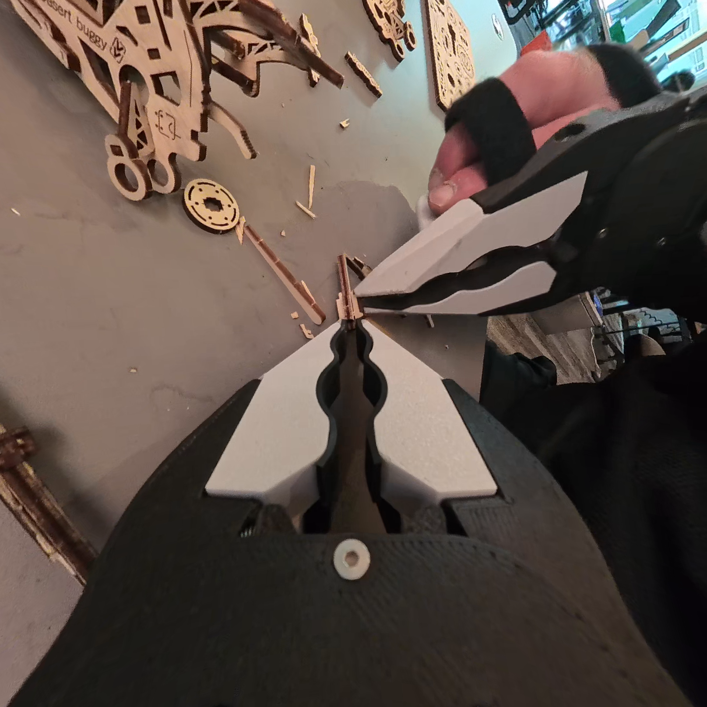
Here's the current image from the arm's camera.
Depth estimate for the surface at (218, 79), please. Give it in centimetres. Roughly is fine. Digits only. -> 13
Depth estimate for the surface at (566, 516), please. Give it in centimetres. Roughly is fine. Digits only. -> 6
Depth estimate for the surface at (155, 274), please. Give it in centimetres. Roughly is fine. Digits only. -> 11
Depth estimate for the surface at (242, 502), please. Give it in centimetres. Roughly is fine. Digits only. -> 6
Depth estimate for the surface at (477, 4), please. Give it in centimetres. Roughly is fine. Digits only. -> 41
